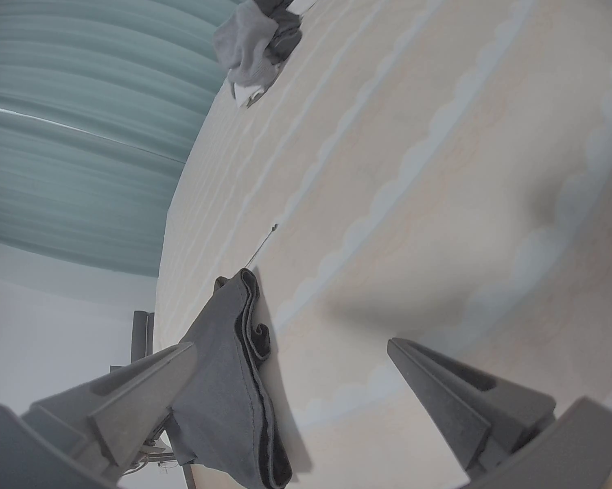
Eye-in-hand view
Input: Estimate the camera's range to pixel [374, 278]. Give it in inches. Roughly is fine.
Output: approximately 4in
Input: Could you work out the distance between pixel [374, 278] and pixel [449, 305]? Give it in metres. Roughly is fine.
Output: approximately 0.04m
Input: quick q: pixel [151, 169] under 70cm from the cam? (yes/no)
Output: no
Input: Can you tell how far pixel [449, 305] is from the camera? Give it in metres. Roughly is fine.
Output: approximately 0.08m
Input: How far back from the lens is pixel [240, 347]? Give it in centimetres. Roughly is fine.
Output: approximately 16cm
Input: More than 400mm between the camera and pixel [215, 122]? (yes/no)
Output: yes
